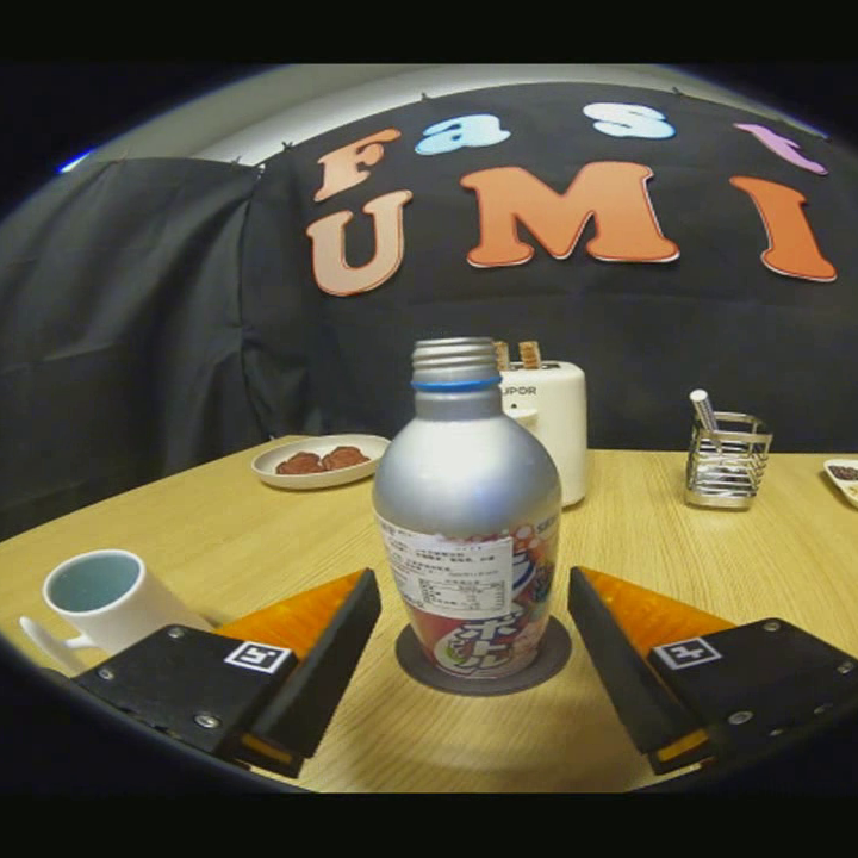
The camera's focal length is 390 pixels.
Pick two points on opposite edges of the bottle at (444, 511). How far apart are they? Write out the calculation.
Physical size ≈ 7.1 cm
Endpoints: (375, 511), (561, 511)
Apparent size = 561 − 375 = 186 px
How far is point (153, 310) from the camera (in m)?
0.615
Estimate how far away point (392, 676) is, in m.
0.190
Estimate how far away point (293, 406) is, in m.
0.883
